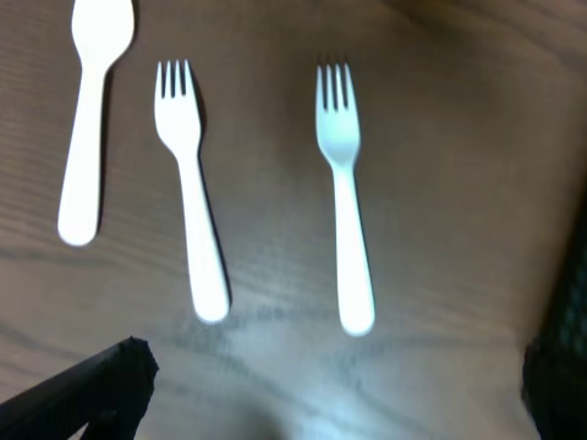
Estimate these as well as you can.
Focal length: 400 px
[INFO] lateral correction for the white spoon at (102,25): left
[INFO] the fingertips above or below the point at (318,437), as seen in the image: above
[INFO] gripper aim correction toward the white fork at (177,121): left 9 cm, up 2 cm
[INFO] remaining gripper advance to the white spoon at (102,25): 18 cm
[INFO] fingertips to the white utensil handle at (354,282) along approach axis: 14 cm
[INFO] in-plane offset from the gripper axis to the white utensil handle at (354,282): right 1 cm, down 7 cm
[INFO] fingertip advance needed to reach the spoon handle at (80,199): 15 cm
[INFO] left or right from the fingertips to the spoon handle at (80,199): left
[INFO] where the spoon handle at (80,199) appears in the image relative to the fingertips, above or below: above
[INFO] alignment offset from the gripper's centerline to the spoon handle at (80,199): left 15 cm, down 2 cm
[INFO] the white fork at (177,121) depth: 23 cm
